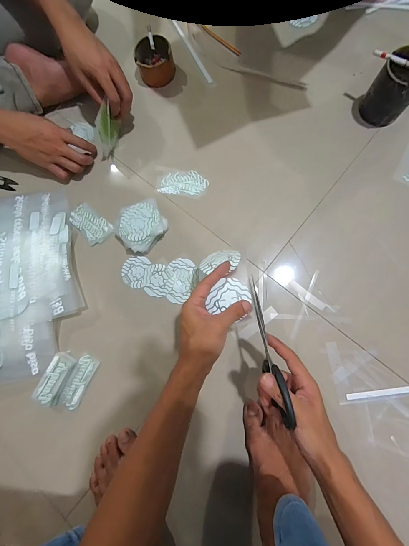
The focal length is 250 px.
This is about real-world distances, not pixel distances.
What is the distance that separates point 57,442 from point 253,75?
35.03 inches

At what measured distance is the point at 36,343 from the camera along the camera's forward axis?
486mm

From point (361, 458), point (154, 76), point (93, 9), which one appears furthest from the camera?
point (93, 9)

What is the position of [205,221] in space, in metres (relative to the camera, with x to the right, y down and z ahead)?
(0.002, -0.109, 0.521)

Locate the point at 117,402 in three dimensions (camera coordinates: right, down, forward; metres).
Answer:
(-0.168, 0.251, 0.476)

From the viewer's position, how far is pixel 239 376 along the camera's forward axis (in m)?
0.47

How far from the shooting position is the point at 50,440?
49.2cm

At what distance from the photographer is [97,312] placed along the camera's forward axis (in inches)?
20.29

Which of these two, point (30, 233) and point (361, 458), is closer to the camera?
point (361, 458)

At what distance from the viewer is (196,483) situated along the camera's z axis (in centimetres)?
44.9

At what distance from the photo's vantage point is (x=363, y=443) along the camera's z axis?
1.418 ft

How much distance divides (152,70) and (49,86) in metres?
0.23

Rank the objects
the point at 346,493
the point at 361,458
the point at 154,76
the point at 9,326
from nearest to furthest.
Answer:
the point at 346,493 < the point at 361,458 < the point at 9,326 < the point at 154,76

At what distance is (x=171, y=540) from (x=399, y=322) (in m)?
0.57

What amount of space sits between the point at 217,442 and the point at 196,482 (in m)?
0.08

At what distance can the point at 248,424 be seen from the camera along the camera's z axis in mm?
440

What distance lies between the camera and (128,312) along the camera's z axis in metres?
0.51

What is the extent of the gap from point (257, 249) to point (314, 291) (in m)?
0.14

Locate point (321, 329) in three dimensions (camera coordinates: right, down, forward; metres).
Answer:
(0.221, 0.106, 0.466)

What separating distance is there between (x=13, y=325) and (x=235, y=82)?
2.296 feet

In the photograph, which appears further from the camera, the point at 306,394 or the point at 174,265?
the point at 174,265

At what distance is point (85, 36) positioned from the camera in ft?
1.44

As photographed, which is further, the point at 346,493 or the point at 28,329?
the point at 28,329
